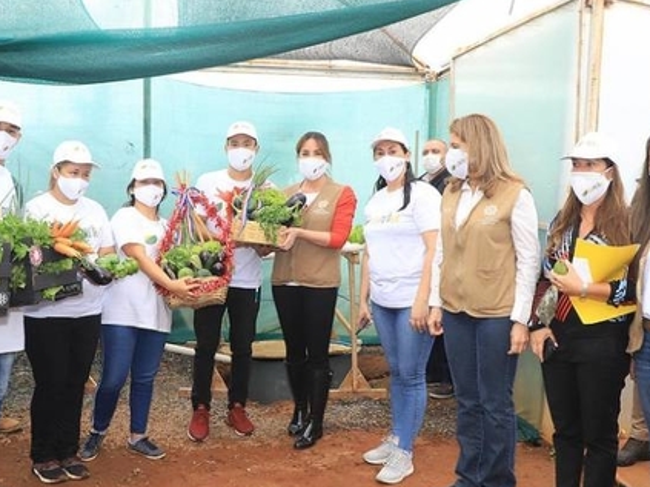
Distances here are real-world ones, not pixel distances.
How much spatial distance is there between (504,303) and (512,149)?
2.18 metres

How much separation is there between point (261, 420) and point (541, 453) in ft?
5.65

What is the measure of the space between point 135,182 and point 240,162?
648 millimetres

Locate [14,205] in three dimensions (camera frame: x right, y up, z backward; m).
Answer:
(-1.26, 0.16, -3.02)

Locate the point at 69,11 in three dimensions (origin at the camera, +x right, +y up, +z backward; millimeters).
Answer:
(-1227, 1117, -3580)

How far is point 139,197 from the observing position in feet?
12.3

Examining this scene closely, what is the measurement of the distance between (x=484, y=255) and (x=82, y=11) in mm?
2230

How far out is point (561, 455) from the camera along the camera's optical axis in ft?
10.0

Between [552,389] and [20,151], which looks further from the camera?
[20,151]

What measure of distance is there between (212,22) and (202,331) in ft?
5.44

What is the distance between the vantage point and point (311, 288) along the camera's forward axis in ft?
13.3

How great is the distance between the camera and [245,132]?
4.13 meters

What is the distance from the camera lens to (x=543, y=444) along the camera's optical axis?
4478 millimetres

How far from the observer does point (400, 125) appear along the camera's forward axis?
683cm

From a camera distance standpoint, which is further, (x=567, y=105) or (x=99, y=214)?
(x=567, y=105)

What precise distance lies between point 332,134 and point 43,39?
345 centimetres

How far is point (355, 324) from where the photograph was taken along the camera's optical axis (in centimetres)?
581

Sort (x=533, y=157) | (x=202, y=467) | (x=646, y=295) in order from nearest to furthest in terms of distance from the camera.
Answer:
(x=646, y=295) < (x=202, y=467) < (x=533, y=157)

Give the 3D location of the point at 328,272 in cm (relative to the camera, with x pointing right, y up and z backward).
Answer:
(2, -16, -408)

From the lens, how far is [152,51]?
3.77 metres

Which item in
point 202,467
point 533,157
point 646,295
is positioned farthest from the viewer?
point 533,157

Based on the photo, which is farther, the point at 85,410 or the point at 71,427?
the point at 85,410

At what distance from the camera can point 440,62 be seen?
6.76 meters
